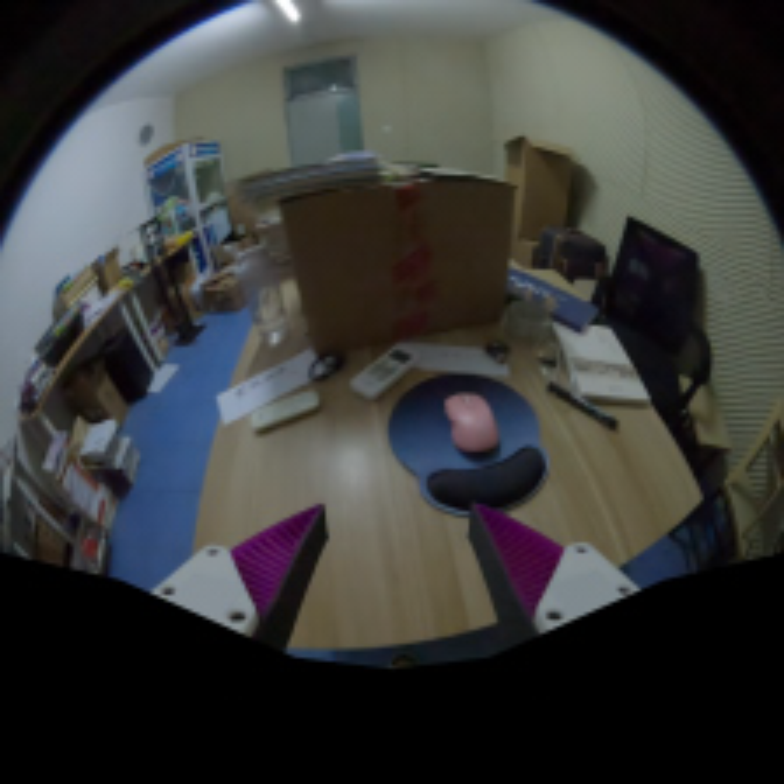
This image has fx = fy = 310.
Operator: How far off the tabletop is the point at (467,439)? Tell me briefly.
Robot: Relative to the tabletop, the height of the point at (467,439) is 1.1 inches.
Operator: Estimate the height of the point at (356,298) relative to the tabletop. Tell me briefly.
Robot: Measured up from the tabletop, the point at (356,298) is at 4.3 inches.
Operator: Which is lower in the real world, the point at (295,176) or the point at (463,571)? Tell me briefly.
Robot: The one that's lower is the point at (463,571).
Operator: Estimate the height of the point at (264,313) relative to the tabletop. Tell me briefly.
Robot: Relative to the tabletop, the height of the point at (264,313) is 2.9 inches.
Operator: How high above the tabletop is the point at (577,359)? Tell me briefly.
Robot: The point at (577,359) is 0.6 inches above the tabletop.
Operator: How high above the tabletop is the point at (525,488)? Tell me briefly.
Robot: Relative to the tabletop, the height of the point at (525,488) is 0.6 inches.
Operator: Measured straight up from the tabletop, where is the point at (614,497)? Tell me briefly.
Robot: Measured up from the tabletop, the point at (614,497) is at 0.0 inches.
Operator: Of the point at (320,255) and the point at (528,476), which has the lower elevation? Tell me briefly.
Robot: Of the point at (320,255) and the point at (528,476), the point at (528,476) is lower.
